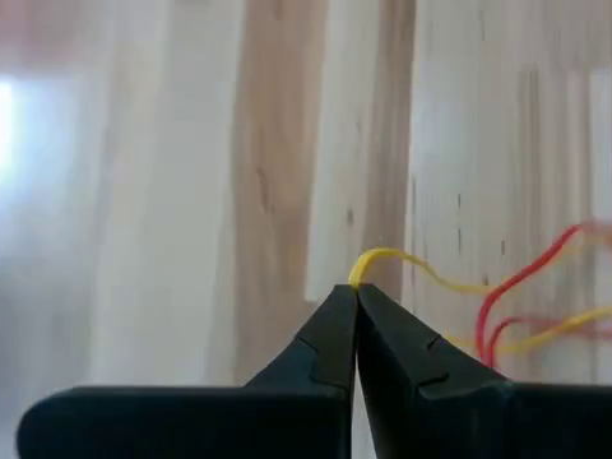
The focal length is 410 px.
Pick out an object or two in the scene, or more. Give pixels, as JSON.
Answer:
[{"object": "thin yellow rubber band", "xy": [385, 253]}]

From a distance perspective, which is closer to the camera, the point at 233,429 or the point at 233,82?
the point at 233,429

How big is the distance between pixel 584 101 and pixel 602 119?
1.1cm

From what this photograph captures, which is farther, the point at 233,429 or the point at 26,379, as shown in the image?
the point at 26,379

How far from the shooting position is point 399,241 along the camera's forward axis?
186mm

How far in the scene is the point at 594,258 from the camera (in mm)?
170

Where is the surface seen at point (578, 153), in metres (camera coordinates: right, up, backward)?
(0.120, 0.033, -0.177)

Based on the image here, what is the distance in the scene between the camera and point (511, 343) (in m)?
0.172

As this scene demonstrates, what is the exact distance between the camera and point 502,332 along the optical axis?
0.567ft

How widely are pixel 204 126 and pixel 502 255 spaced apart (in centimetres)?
15.6

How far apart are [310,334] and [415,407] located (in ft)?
0.075

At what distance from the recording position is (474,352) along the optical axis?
0.571 feet

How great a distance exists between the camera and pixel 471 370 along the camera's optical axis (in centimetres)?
6.1

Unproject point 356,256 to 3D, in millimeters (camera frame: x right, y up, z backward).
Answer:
(23, -13, -189)

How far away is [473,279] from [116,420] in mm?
168

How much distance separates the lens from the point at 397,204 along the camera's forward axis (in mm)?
189

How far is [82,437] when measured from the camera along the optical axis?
3.6 centimetres

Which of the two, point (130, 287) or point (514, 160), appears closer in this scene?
point (514, 160)
